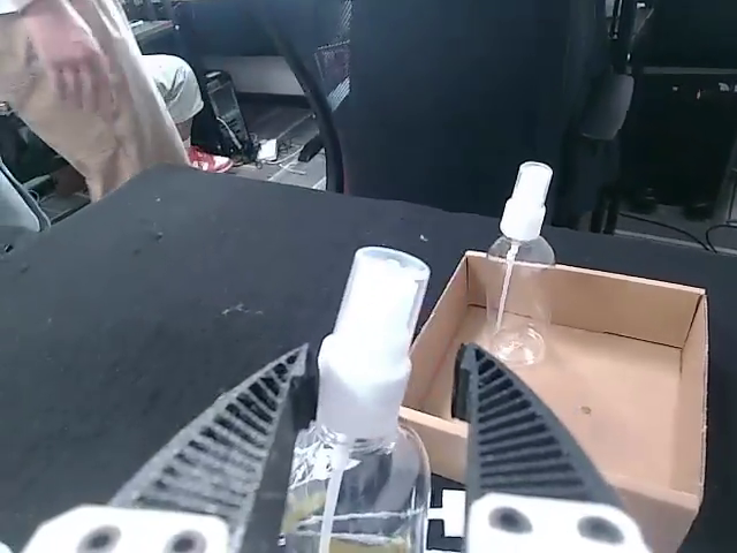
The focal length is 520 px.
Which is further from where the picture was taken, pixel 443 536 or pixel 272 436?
pixel 443 536

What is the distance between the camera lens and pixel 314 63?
2.390 feet

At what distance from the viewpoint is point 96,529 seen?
0.245 feet

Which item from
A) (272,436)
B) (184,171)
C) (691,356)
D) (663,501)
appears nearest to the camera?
(272,436)

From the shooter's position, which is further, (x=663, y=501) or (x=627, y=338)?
(x=627, y=338)

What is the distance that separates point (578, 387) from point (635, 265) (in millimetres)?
129

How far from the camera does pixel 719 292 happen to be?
0.375 meters

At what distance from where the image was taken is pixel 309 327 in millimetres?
416

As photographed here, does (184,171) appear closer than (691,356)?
No

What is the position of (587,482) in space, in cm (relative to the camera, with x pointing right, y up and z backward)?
(3.7, -3.5, -8.6)

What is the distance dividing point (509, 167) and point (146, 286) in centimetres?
47.8

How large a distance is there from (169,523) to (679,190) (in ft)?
5.143

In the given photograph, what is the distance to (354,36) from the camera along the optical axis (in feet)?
2.201

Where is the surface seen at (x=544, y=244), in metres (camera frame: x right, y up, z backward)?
(0.112, 0.017, -0.321)

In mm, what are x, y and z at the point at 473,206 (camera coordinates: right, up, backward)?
(163, 94, -753)

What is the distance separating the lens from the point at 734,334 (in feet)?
1.140

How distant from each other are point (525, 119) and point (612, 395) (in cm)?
42.4

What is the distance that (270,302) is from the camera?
0.444m

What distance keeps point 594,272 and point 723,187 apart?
1271 mm

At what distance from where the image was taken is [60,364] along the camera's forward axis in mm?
428

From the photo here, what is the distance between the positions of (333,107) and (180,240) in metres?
0.341

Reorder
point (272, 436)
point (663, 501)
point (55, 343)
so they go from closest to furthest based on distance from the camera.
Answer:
point (272, 436) → point (663, 501) → point (55, 343)

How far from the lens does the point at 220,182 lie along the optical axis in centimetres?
61.1
